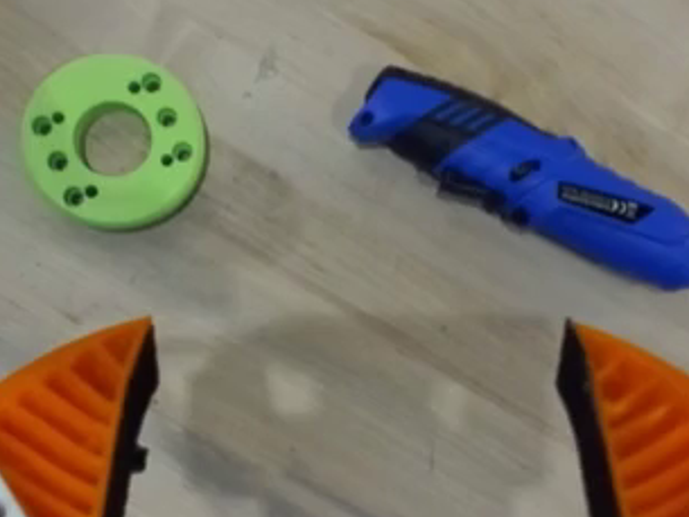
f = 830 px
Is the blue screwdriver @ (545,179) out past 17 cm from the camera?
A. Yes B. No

A

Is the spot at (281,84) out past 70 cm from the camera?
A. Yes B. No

B

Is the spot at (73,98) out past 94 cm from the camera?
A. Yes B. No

B

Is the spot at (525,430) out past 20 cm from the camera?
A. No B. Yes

B

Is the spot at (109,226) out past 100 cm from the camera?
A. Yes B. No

B

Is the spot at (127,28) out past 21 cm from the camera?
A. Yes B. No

A

